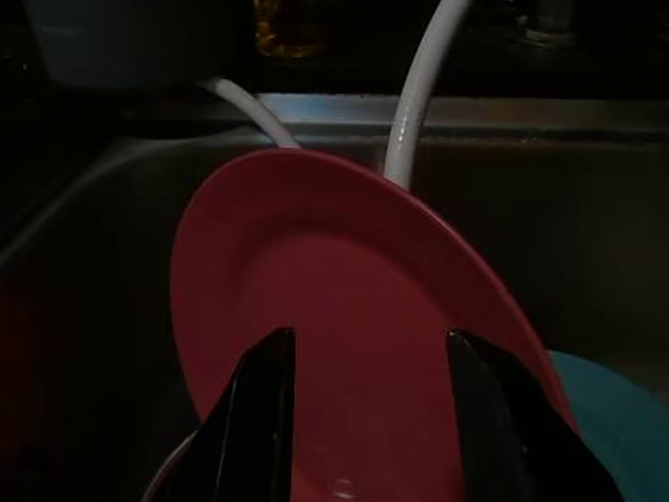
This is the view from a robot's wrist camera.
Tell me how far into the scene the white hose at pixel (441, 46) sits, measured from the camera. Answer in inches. I'd say 8.2 in.
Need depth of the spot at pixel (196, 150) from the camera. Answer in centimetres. That's 32.7 cm.
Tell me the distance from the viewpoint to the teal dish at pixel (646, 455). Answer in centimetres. Around 32.0 cm.
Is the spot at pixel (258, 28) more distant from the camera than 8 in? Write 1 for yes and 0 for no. 1
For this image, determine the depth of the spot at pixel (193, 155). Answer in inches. The spot at pixel (193, 155) sits about 12.8 in away.
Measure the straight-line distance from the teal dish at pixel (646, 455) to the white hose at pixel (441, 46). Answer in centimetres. I'd say 25.0 cm.
